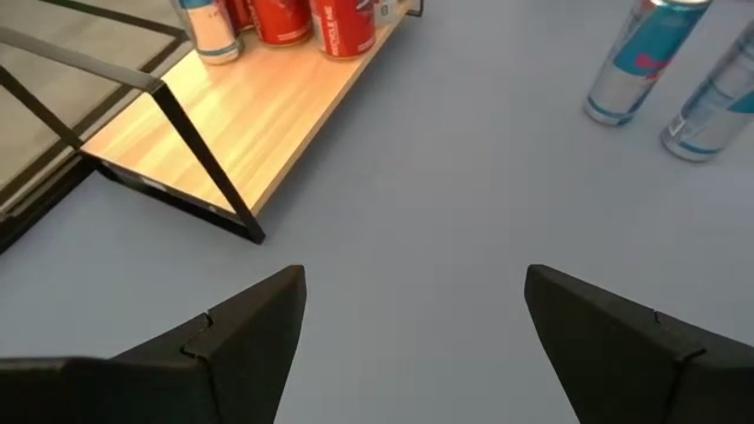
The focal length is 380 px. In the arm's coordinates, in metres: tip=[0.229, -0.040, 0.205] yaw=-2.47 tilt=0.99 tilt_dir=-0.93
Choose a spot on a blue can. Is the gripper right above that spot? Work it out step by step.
Blue can: at (663, 19)
Where the gripper would land: (381, 410)
Offset right in the picture: about 0.230 m
Offset up in the picture: about 0.272 m
Picture right, in the arm's axes = (cos(yaw), sin(yaw)) = (cos(-2.47), sin(-2.47)) = (-0.783, -0.622)
Picture up, in the arm's axes = (-sin(yaw), cos(yaw)) = (0.622, -0.783)
Move = offset right * picture right + offset up * picture up = 0.230 * (-0.783, -0.622) + 0.272 * (0.622, -0.783) = (-0.011, -0.356) m
Goal = tip + move = (0.229, -0.040) + (-0.011, -0.356) = (0.218, -0.396) m
Distance to move = sqrt((-0.011)^2 + (-0.356)^2) = 0.356 m
Lined up (within 0.02 m)? 0.356 >= 0.02, so no
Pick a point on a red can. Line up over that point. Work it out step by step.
Red can: at (344, 17)
Where the gripper would land: (381, 410)
Offset right in the picture: about -0.041 m
Offset up in the picture: about 0.329 m
Picture right, in the arm's axes = (cos(yaw), sin(yaw)) = (cos(-2.47), sin(-2.47)) = (-0.783, -0.622)
Picture up, in the arm's axes = (-sin(yaw), cos(yaw)) = (0.622, -0.783)
Move = offset right * picture right + offset up * picture up = -0.041 * (-0.783, -0.622) + 0.329 * (0.622, -0.783) = (0.237, -0.232) m
Goal = tip + move = (0.229, -0.040) + (0.237, -0.232) = (0.466, -0.272) m
Distance to move = sqrt(0.237^2 + (-0.232)^2) = 0.332 m
Lined up before moving (within 0.02 m)? 0.332 >= 0.02, so no
